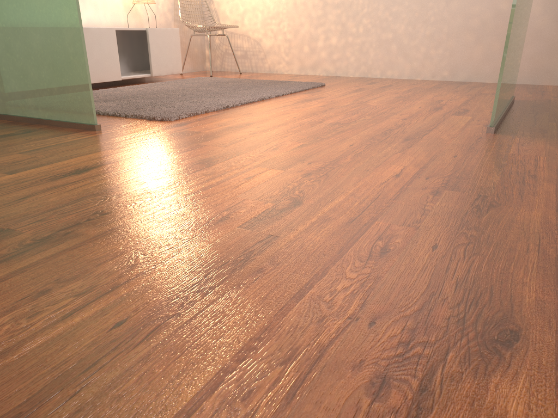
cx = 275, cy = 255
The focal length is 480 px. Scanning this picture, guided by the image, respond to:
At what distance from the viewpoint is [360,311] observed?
0.78 metres

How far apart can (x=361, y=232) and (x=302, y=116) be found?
1.66 meters

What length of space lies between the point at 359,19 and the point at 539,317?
4545mm

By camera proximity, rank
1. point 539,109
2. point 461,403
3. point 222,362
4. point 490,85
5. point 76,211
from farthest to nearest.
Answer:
point 490,85, point 539,109, point 76,211, point 222,362, point 461,403

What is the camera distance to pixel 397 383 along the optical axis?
2.04 feet

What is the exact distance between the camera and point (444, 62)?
443cm

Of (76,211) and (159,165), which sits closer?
(76,211)

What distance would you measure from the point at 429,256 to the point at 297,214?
357 mm

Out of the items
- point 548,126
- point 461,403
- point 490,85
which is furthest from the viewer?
point 490,85

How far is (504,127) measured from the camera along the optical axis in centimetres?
230

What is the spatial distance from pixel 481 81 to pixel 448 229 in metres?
3.86

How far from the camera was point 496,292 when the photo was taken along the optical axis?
2.77 ft

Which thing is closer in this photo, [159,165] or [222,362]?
[222,362]

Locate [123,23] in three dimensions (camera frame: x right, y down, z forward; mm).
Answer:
(-1388, -2135, 4411)

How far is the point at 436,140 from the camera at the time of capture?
2.03 m

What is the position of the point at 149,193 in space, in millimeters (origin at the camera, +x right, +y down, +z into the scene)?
(-354, -175, 1353)

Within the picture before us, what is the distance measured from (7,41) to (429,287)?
2331 millimetres

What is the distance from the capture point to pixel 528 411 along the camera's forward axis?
579mm

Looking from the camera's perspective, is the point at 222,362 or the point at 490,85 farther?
the point at 490,85

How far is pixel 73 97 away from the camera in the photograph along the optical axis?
86.4 inches

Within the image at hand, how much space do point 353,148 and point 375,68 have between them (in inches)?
128

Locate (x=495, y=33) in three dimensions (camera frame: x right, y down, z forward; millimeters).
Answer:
(1899, -1922, 4156)

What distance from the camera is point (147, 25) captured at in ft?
15.3
